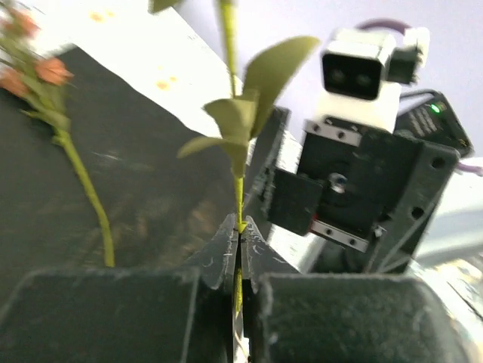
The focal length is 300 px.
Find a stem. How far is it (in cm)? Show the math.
Location: (64, 139)
Edges: (63, 130), (114, 262)
Span in pixels = √((114 − 63)² + (262 − 130)²) = 142 px
Actual span ≈ 21.2 cm
Depth = focal length × actual span ÷ span in pixels = 300 × 21.2 ÷ 142 = 44.8 cm
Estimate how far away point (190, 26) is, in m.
0.826
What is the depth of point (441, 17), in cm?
55.9
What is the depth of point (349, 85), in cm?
21.5
